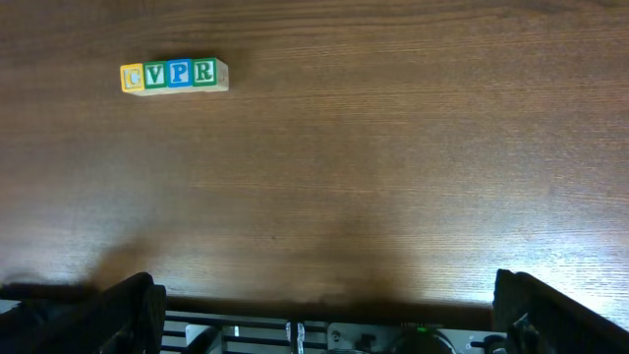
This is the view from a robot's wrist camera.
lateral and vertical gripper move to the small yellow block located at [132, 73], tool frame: 21 cm left, 3 cm up
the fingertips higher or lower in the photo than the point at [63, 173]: lower
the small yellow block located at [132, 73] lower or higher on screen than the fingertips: higher
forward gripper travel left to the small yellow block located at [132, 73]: 31 cm
